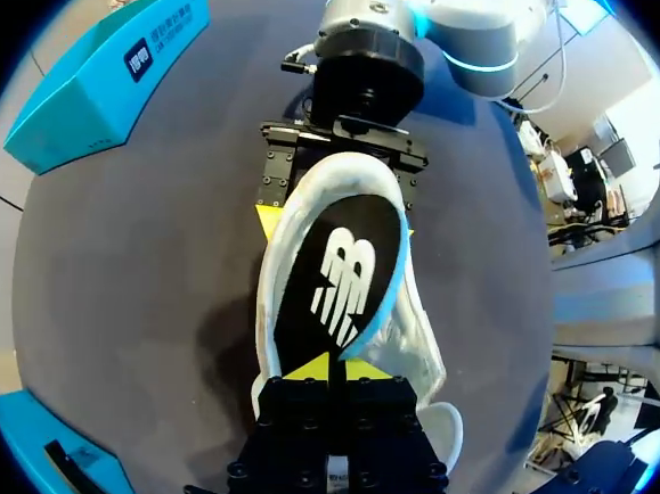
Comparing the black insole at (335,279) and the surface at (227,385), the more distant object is the surface at (227,385).
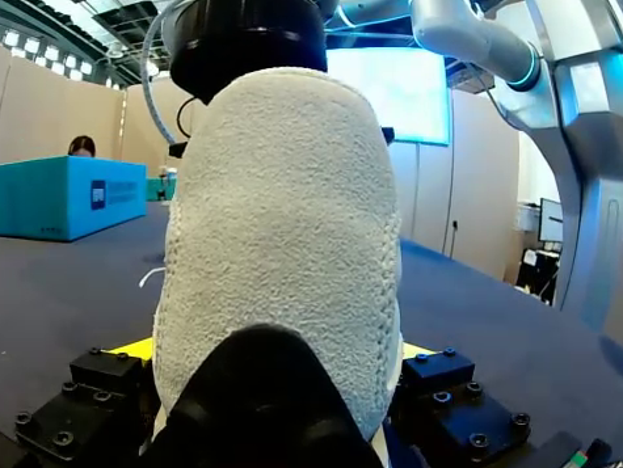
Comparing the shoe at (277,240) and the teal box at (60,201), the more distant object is the teal box.
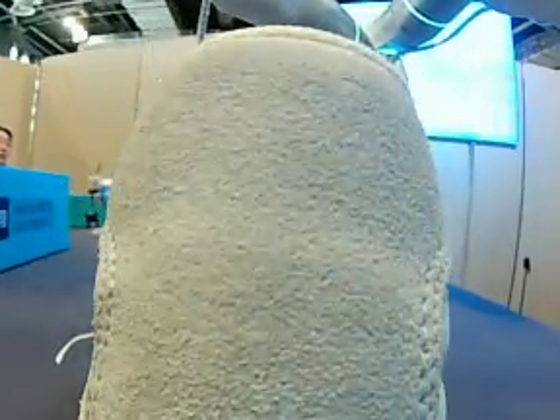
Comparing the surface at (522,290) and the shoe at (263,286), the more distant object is the surface at (522,290).
